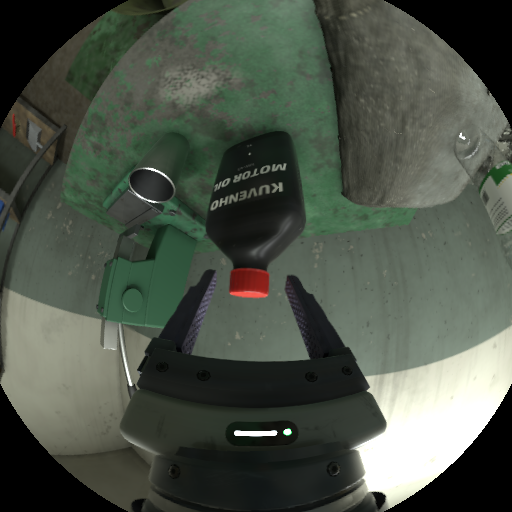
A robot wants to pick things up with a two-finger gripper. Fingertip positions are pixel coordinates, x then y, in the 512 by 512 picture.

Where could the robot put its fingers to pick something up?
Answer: [[133, 160], [183, 184]]

